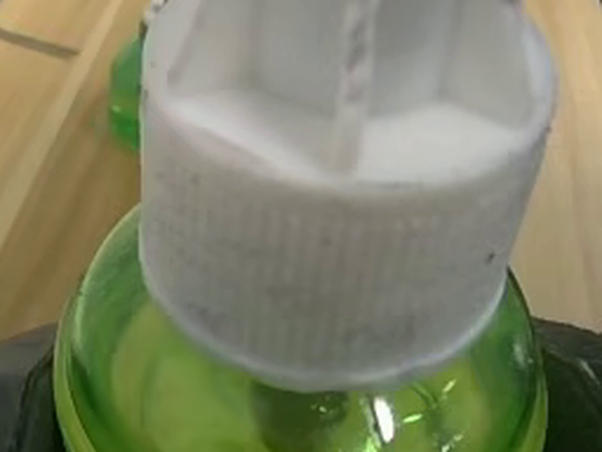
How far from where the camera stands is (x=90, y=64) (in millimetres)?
400

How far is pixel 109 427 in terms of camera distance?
2.65 inches

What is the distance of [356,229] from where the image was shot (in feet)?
0.179

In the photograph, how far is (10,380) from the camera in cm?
7.1

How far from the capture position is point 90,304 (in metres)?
0.070

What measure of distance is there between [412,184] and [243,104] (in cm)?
1.1

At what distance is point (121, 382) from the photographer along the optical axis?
0.218 feet

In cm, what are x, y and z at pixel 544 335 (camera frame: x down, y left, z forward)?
(0.9, -2.1, 8.1)

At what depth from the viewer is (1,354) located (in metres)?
0.076

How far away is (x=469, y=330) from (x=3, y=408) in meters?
0.035

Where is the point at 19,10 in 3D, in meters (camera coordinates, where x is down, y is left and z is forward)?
(-0.099, 0.129, 0.422)

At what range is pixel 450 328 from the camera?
6.2 centimetres

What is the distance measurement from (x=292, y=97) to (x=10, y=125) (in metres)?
0.324

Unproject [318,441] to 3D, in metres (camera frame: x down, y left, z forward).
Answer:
(0.015, -0.001, 0.063)

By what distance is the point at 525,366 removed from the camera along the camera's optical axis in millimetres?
73

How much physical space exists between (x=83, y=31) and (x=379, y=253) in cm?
38.7

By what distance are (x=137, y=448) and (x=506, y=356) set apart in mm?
28
